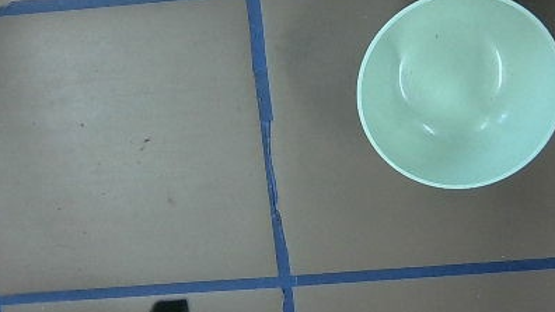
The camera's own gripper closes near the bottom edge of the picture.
Test item: indicate whether the mint-green bowl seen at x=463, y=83 is located left or right of the gripper.
Right.
Along the approach direction, how far must the gripper still advance to reach the mint-green bowl? Answer in cm. A rough figure will do. Write numbers in words.
Thirty-two centimetres.
